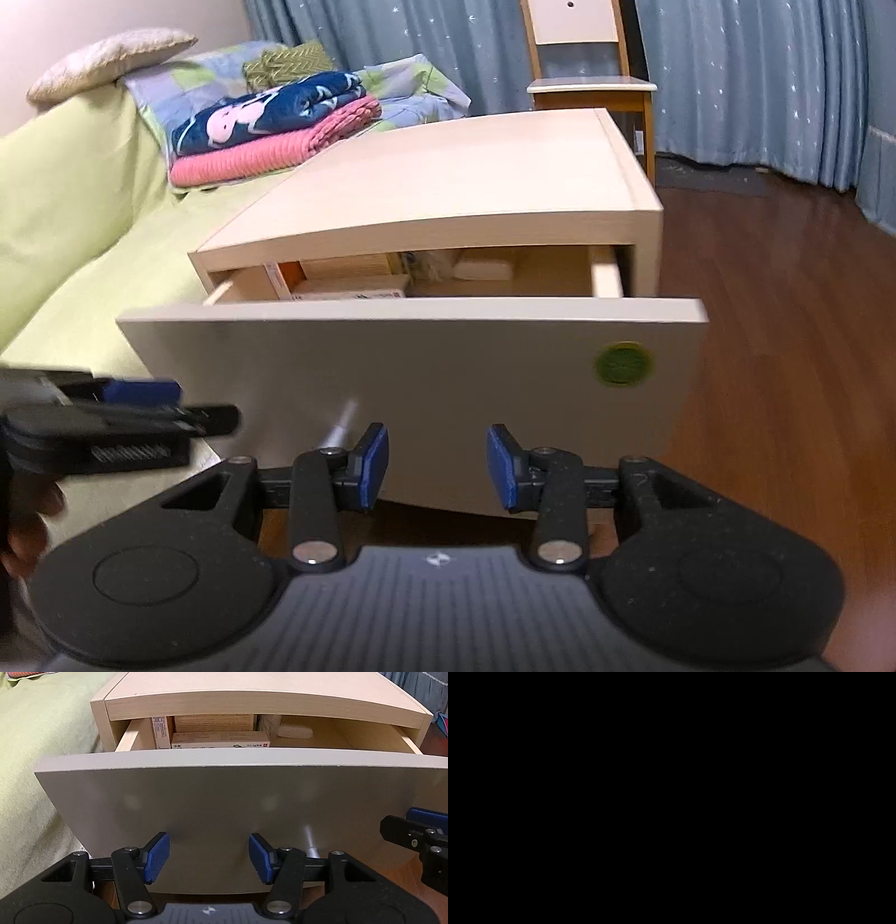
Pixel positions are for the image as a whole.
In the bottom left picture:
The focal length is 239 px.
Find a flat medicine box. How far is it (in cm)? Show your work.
Position in the image: (221, 741)
Edges: (171, 740), (268, 738)
Apparent span = √((268 − 171)² + (740 − 738)²) = 97 px
Actual span ≈ 12.3 cm
Depth = focal length × actual span / apparent span = 239 × 12.3 / 97 = 30.3 cm
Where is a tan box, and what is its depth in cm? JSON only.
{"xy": [214, 723], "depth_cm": 30.2}
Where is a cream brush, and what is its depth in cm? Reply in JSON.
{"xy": [293, 731], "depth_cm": 35.1}
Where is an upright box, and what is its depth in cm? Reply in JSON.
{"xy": [161, 731], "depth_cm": 27.6}
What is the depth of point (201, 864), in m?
0.177
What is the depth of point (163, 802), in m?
0.131
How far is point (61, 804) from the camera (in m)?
0.137
